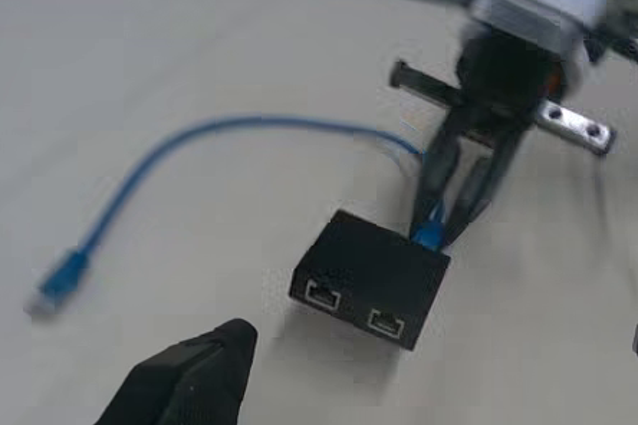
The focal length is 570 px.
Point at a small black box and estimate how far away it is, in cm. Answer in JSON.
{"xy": [365, 276], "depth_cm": 24.4}
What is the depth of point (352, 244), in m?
0.254
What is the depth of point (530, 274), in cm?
32.7
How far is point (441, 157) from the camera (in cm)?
29.3
